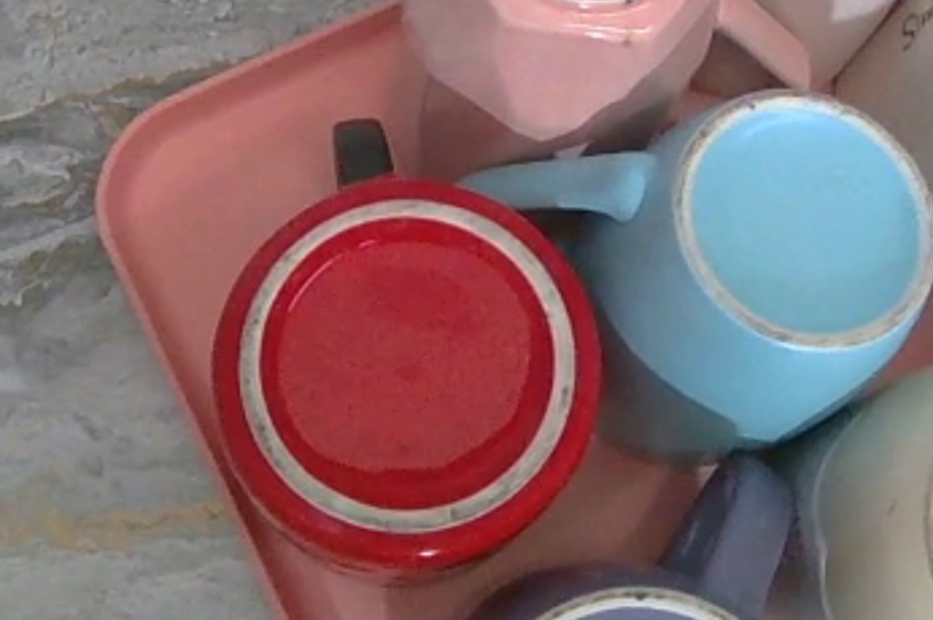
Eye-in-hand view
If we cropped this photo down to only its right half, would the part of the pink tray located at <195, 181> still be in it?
No.
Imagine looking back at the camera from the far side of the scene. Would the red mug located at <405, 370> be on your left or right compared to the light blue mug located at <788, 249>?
Right.
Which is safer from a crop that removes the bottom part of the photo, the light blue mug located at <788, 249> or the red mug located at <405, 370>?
The light blue mug.
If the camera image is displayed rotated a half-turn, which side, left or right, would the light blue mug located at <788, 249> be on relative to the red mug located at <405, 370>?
Left.
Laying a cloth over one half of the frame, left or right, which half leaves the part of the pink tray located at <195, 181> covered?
Left.
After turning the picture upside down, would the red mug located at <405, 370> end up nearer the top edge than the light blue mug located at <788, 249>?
Yes.
